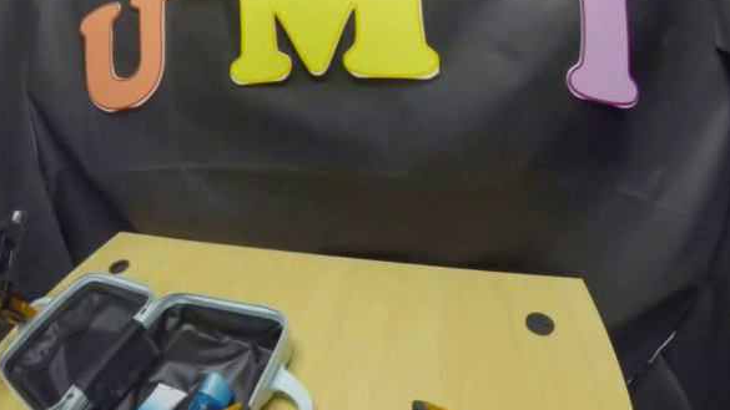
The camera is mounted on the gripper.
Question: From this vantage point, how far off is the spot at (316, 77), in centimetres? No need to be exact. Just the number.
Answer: 58

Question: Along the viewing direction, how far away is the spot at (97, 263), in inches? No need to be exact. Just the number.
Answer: 27

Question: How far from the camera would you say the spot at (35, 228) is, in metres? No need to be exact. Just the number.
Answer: 0.64

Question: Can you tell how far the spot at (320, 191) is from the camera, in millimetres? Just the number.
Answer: 671

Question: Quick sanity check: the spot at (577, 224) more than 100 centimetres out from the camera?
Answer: no

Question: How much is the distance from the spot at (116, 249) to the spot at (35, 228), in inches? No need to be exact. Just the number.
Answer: 8

